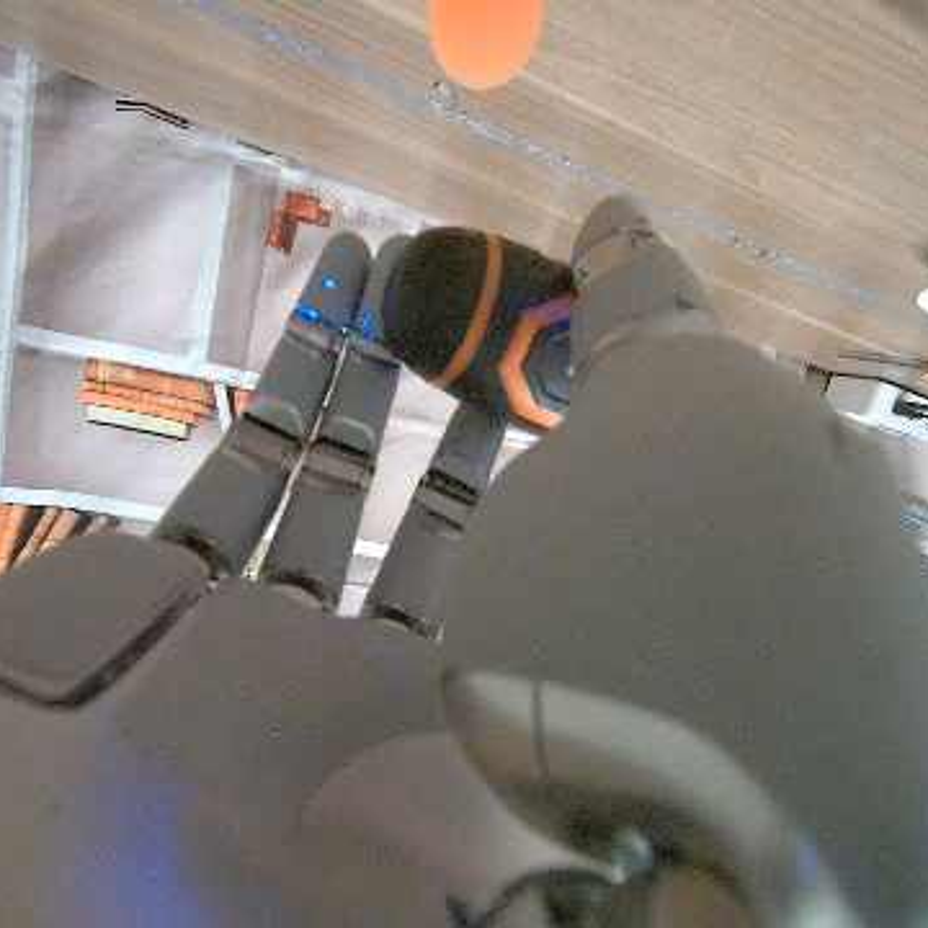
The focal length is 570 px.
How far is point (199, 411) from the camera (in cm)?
61.9
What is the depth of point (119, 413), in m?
0.61
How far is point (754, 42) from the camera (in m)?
0.21
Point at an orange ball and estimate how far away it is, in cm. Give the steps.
Position in the image: (498, 37)
Edge pixels: (431, 45), (534, 45)
Apparent span = 534 - 431 = 103 px
Actual span: about 3.8 cm
Depth = focal length * actual span / apparent span = 570 * 3.8 / 103 = 21.0 cm
